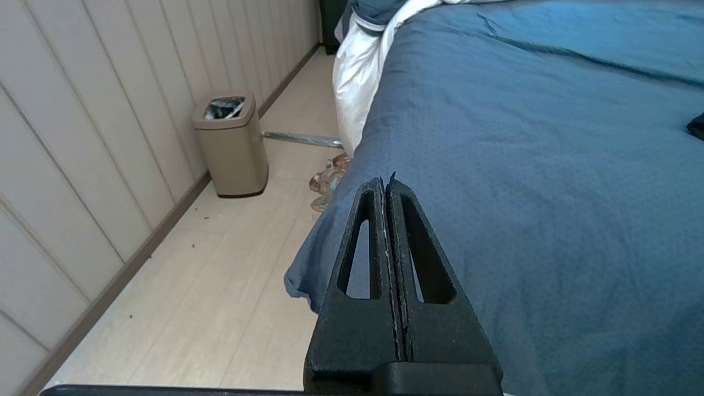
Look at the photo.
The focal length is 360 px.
1. What's the range from the camera to the tan bin at (231, 145) in millimeters? Just the number.
957
2. Is pixel (321, 28) less than 3000 mm from the camera? Answer yes or no.
Yes.
3. Looking at this photo, what's the depth of pixel (548, 338) in millimeters? Just the number.
327
4. Now find how far the tan bin at (231, 145) is from pixel (242, 33). [millimeters] Just the number.
503
5. What's the z-distance of pixel (242, 33) from the camera in millimeters? Just the number.
1215
6. camera to pixel (616, 292) distance pls
[millimeters] Just the number.
304
7. At what distance from the camera does pixel (649, 149) appear in millimeters? Just the number.
355
